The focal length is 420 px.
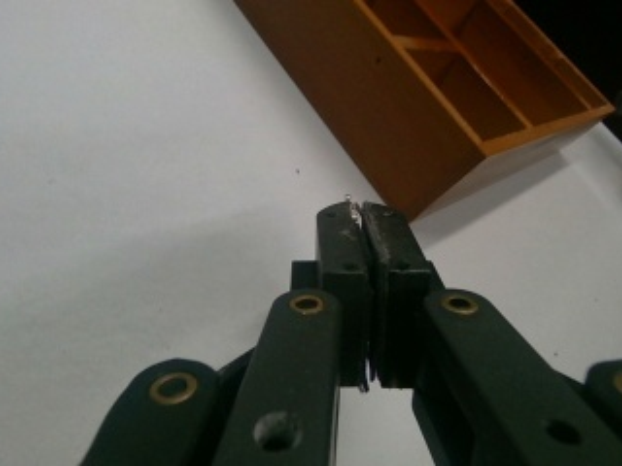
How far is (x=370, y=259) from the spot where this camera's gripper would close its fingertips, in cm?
2.1

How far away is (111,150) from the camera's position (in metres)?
0.142

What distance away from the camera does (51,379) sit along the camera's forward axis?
0.324 feet

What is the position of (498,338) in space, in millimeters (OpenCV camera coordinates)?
(28, 16, 64)

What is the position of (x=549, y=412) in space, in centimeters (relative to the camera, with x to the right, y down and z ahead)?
(2.8, 2.1, 4.9)

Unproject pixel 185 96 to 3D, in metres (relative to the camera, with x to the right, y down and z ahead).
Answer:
(-0.052, -0.057, 0.174)

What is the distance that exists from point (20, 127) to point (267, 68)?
0.390 ft

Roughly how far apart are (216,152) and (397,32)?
0.138m

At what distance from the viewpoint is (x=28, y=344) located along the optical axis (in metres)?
0.100

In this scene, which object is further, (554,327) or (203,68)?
(554,327)

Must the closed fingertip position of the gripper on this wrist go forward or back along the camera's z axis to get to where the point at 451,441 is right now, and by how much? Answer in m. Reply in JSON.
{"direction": "back", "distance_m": 0.044}

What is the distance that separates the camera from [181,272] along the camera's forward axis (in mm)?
130

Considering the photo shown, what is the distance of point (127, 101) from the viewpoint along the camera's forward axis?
157mm

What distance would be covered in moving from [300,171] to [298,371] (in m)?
0.132

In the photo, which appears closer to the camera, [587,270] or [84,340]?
[84,340]

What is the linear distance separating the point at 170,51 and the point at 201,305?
0.121 m

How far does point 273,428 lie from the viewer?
0.166 feet

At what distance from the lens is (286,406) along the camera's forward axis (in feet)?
0.171

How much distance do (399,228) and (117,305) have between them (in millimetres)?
78

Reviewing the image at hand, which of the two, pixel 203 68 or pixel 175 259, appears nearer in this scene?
pixel 175 259

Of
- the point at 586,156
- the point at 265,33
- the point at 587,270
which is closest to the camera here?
the point at 265,33

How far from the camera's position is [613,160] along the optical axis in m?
0.438

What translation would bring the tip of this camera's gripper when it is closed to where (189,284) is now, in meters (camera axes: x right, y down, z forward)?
(-0.047, 0.014, 0.017)

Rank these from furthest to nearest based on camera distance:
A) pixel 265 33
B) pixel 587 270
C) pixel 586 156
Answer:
pixel 586 156 > pixel 587 270 > pixel 265 33

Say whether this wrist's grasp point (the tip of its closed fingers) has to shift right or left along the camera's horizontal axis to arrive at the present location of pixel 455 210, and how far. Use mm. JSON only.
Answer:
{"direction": "right", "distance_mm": 68}

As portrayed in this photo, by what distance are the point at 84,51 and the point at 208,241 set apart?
0.304 ft

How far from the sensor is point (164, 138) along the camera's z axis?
15.6cm
